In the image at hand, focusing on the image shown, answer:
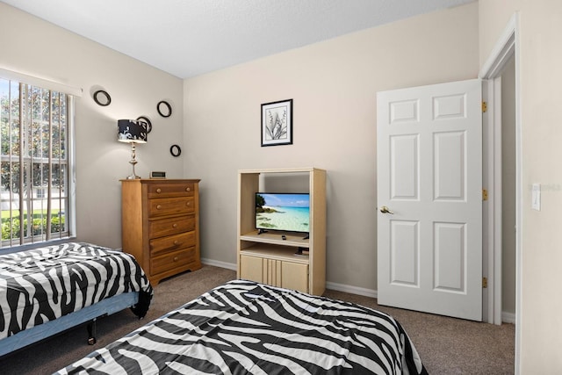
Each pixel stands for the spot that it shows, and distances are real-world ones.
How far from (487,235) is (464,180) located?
490 mm

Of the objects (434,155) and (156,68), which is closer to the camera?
(434,155)

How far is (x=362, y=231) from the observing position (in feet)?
9.61

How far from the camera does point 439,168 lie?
2.43 m

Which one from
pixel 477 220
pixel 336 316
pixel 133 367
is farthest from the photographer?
pixel 477 220

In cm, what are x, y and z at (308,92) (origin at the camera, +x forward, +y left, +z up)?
(320, -31, 108)

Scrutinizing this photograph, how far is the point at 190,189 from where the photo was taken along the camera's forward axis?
3.66m

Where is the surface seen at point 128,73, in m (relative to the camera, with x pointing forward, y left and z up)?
(3.47, 1.88, 1.41)

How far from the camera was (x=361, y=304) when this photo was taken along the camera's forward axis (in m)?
2.71

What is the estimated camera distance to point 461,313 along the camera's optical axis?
236cm

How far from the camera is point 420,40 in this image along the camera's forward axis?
8.71ft

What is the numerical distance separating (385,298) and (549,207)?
1.75 m

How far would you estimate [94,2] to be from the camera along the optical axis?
243 centimetres

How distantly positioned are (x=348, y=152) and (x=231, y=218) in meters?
1.79

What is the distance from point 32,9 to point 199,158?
2.21m

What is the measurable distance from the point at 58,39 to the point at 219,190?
2.33 m

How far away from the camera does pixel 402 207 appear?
2566 millimetres

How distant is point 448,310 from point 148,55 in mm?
4185

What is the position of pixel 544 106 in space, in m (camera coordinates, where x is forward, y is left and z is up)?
(1.21, -1.13, 0.35)

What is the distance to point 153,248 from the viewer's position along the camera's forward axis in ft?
10.4

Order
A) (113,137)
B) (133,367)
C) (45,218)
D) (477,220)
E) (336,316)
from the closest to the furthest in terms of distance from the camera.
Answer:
(133,367) → (336,316) → (477,220) → (45,218) → (113,137)

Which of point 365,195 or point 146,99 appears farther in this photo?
point 146,99

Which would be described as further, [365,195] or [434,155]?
[365,195]
